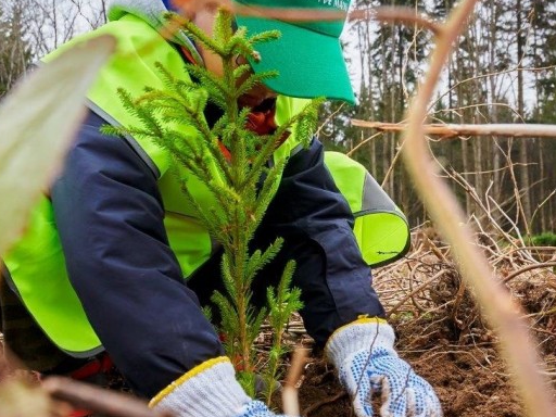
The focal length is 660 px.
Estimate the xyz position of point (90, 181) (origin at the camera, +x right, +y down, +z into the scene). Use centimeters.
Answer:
(-42, -6, 146)

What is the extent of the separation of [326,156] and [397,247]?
1.61 ft

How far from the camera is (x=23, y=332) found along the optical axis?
1904 millimetres

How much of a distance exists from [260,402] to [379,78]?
1987cm

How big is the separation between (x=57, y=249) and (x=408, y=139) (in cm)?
152

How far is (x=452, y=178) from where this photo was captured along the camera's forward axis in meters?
2.36

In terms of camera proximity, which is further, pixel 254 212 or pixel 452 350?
pixel 452 350

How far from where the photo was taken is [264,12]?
347mm

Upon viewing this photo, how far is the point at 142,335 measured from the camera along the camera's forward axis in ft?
4.53

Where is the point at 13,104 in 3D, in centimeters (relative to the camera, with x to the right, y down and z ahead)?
(-8, -3, 20)

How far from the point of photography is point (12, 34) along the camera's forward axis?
577 inches

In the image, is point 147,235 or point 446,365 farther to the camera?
point 446,365

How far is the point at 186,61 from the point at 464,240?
1744 mm

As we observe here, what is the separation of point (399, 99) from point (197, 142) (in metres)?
21.0

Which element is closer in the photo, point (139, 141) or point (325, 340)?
point (139, 141)

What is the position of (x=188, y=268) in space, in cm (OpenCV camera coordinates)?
(-27, 18, 201)

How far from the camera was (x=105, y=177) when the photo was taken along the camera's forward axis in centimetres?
147

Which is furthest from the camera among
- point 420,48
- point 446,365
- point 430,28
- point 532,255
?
point 420,48

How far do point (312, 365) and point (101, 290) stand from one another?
83 cm

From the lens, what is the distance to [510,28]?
20.4 m

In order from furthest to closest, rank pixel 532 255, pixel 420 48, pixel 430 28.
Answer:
pixel 420 48 > pixel 532 255 > pixel 430 28

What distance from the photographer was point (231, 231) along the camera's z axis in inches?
60.7

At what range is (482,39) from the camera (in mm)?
19053
